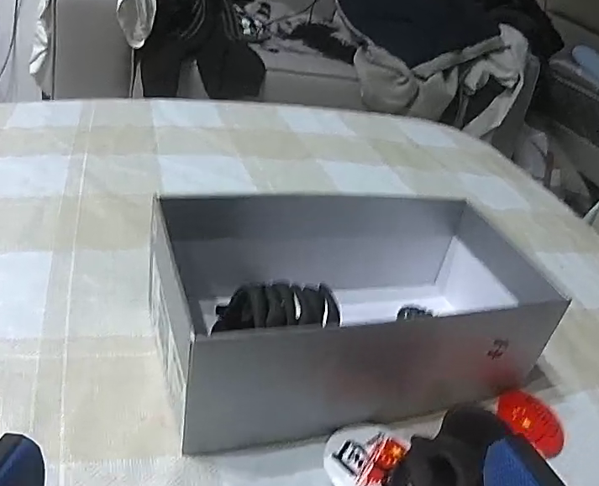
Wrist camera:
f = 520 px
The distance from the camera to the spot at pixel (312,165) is forty-six centimetres.
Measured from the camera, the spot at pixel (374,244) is twenty-nine centimetres away.
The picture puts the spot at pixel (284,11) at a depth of one hundred forty-two centimetres.
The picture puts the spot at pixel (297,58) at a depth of one hundred twenty-seven centimetres.
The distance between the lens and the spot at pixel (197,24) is one hundred fifteen centimetres.
